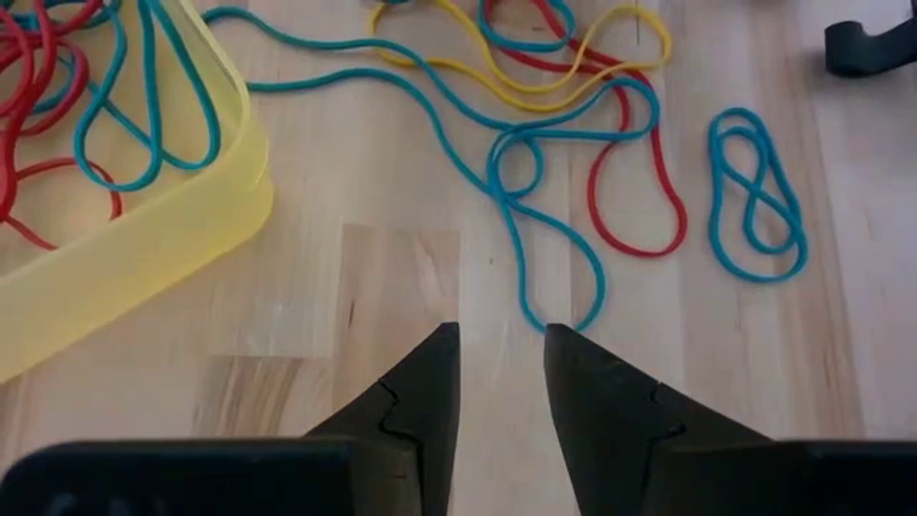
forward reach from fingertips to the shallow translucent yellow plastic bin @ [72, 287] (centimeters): 0.5
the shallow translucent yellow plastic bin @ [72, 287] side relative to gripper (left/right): left
